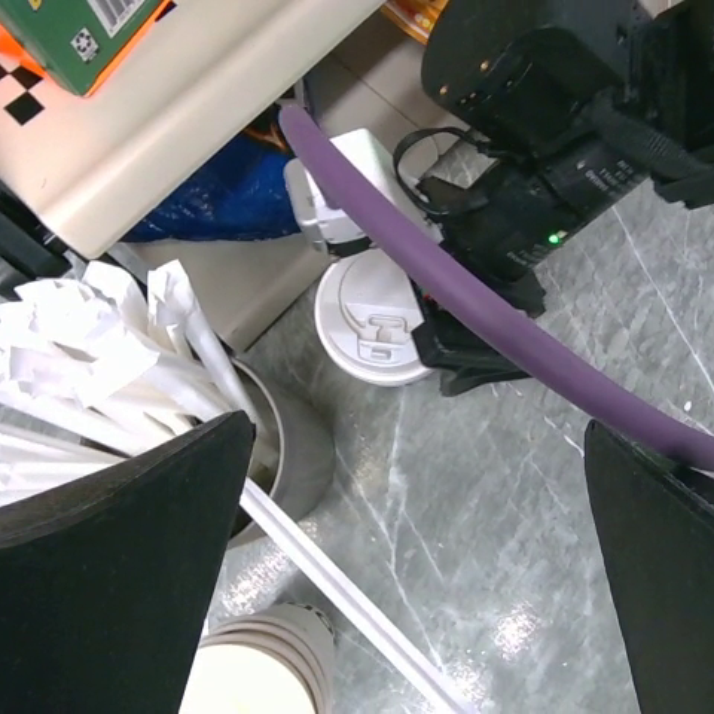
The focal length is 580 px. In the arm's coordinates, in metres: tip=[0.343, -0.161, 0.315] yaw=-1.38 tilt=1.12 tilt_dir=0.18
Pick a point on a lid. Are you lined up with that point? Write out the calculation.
Lid: at (369, 316)
Spot straight below the gripper: (427, 476)
Gap right in the image ~ -0.034 m
Gap up in the image ~ 0.087 m
Image right, in the arm's axes = (cos(yaw), sin(yaw)) = (cos(-1.38), sin(-1.38)) = (0.190, -0.982)
Image up, in the arm's axes = (-sin(yaw), cos(yaw)) = (0.982, 0.190)
Move = gap right * image right + gap up * image up = -0.034 * (0.190, -0.982) + 0.087 * (0.982, 0.190) = (0.079, 0.050) m
Goal = tip + move = (0.343, -0.161) + (0.079, 0.050) = (0.422, -0.111) m
Distance to move = sqrt(0.079**2 + 0.050**2) = 0.093 m
Lined up (within 0.02 m)? 0.093 >= 0.02, so no
